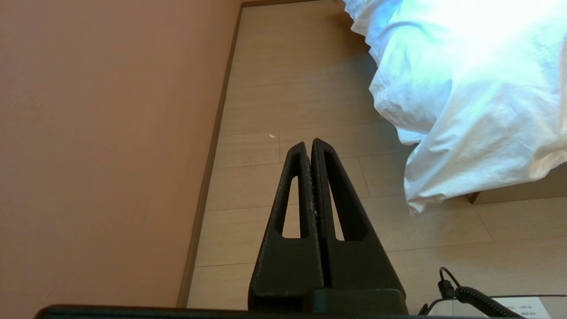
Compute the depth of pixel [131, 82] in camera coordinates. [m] 0.611 m
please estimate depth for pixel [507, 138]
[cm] 52.3 cm
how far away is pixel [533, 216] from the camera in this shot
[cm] 86.2 cm
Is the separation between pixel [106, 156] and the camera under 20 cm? no
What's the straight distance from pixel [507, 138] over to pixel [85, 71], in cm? 74.2 cm
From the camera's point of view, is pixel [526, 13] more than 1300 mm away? no
